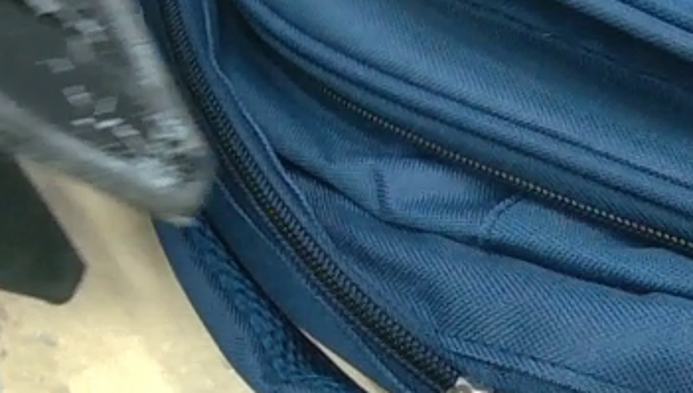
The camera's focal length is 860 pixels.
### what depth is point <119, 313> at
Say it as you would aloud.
Two hundred seventy millimetres.

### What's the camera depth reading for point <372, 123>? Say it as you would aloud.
One hundred seventy-nine millimetres.

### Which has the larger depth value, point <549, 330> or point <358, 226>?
Point <358, 226>.

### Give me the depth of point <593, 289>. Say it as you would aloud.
One hundred fifty-two millimetres.

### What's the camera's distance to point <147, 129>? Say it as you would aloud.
One hundred fifty-nine millimetres.

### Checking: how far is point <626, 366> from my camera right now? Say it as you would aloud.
One hundred forty-three millimetres.

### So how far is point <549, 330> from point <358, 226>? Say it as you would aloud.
Forty-six millimetres.

